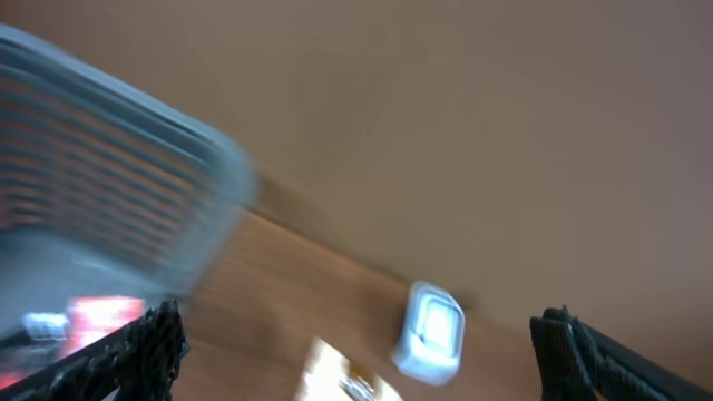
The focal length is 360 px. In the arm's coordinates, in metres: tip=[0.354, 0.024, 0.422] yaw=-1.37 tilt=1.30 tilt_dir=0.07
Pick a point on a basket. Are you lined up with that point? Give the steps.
Basket: pixel (127, 182)
Where the gripper would land if lowered straight down: below the picture
Offset right in the picture ≈ -0.153 m
Offset up in the picture ≈ 0.247 m
Picture right, in the arm's axes = (cos(yaw), sin(yaw)) = (cos(-1.37), sin(-1.37)) = (0.199, -0.980)
Picture up, in the arm's axes = (-sin(yaw), cos(yaw)) = (0.980, 0.199)
Move = offset right · picture right + offset up · picture up = -0.153 · (0.199, -0.980) + 0.247 · (0.980, 0.199) = (0.212, 0.199) m
Target = tip + move = (0.354, 0.024) + (0.212, 0.199) = (0.566, 0.223) m
Length of the move = √(0.212² + 0.199²) = 0.291 m
Lined up (within 0.02 m)? 0.291 ≥ 0.02, so no
